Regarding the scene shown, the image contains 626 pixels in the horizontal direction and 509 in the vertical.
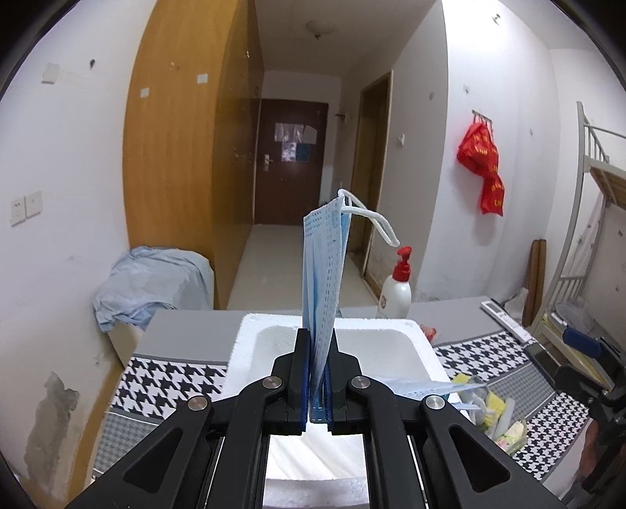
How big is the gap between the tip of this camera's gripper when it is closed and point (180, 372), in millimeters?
320

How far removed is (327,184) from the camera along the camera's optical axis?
368.9 cm

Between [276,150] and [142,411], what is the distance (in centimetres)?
373.0

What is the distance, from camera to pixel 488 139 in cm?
100.8

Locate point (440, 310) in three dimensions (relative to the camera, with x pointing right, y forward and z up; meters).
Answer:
(0.324, 0.556, -0.098)

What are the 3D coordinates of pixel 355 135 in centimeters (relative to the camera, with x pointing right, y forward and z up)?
(48.9, 251.5, 162.9)

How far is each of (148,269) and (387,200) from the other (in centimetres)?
179.7

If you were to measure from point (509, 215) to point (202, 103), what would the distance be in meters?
2.190

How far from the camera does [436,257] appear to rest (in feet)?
4.668

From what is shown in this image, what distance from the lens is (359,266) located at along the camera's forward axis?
259.7 centimetres

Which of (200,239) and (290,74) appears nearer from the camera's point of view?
(200,239)

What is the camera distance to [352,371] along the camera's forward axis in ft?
0.284

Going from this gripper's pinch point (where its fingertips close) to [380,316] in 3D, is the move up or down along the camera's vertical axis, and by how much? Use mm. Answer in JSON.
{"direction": "down", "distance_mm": 39}

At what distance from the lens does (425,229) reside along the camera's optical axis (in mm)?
1380

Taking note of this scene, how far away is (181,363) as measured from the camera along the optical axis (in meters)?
0.341

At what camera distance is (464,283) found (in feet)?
5.120

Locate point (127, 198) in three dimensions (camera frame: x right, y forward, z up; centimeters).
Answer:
(-110.4, 105.4, 43.7)

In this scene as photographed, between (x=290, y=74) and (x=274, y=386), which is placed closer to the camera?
(x=274, y=386)

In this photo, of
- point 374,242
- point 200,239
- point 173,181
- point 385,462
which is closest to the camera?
point 385,462

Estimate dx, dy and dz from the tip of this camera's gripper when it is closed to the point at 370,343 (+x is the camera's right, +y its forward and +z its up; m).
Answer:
(0.056, 0.100, -0.036)

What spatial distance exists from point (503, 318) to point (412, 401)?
0.648 meters

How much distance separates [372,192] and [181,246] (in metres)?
1.928

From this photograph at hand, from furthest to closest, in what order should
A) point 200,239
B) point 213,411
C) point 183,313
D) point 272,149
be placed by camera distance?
point 272,149 > point 200,239 > point 183,313 > point 213,411

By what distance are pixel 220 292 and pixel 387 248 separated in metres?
1.338

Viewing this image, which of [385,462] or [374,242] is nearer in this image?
[385,462]

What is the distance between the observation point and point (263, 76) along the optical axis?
2.740 m

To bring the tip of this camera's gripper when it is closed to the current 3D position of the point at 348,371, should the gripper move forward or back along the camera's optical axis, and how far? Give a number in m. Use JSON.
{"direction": "back", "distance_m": 0.044}
